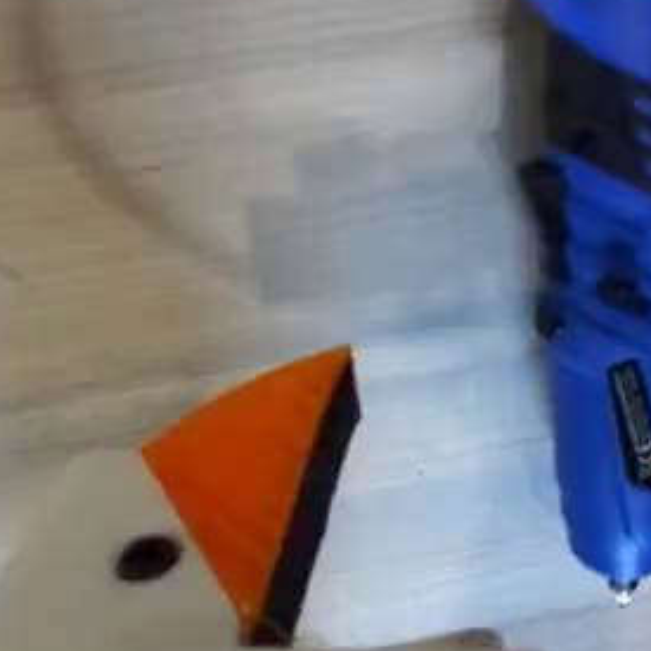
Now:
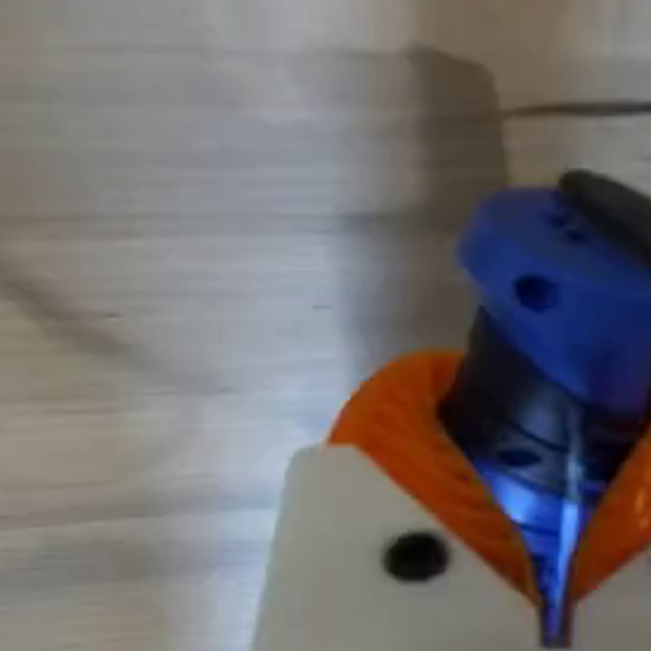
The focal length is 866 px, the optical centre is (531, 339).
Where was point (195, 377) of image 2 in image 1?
[242, 223]
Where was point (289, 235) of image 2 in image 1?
[303, 60]
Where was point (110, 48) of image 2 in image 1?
out of view
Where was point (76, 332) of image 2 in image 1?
[124, 188]
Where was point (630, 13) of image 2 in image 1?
out of view
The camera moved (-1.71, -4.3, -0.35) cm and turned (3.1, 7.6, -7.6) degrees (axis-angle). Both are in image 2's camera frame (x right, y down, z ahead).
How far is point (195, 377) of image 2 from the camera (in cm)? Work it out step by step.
Same point in image 1: (242, 223)
Lens distortion: small
Without the rotation = (242, 223) rotated by (-3.1, -7.6, 7.6) degrees = (127, 219)
Disparity in y = 219 - 377 = -158 px
Pixels from centre = 219 - 339 = -120 px
Depth = (focal length · move down - pixels from centre · move ahead) / disparity = (866 · (-4.3) - (-120) · (-0.35)) / (-158) = (-3723.8 - 42) / (-158) = -3765.8 / (-158) = 23.8 cm
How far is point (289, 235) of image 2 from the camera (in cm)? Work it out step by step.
Same point in image 1: (303, 60)
Lens distortion: small
Without the rotation = (303, 60) rotated by (-3.1, -7.6, 7.6) degrees = (218, 64)
Disparity in y = 64 - 235 = -171 px
Pixels from centre = 64 - 339 = -275 px
Depth = (focal length · move down - pixels from centre · move ahead) / disparity = (866 · (-4.3) - (-275) · (-0.35)) / (-171) = (-3723.8 - 96.25) / (-171) = -3820.05 / (-171) = 22.3 cm
